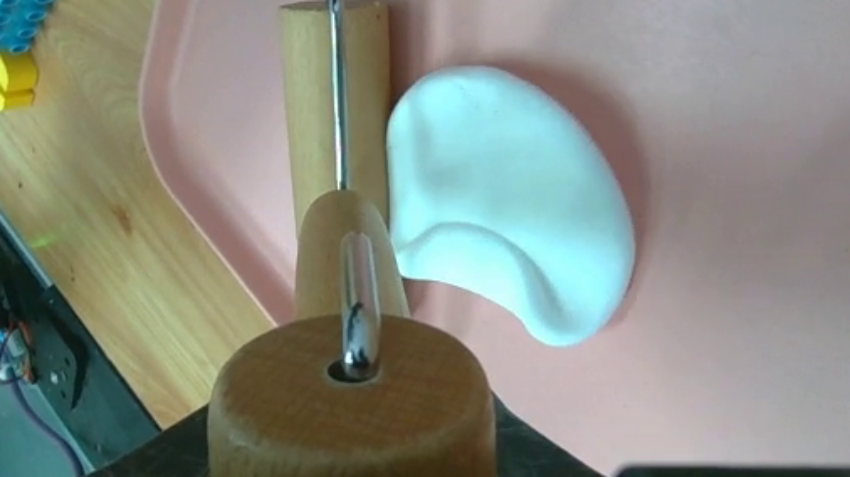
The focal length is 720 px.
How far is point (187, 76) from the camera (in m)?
0.281
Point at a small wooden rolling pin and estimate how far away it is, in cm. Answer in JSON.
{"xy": [351, 398], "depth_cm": 7.6}
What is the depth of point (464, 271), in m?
0.211
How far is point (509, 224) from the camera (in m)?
0.197
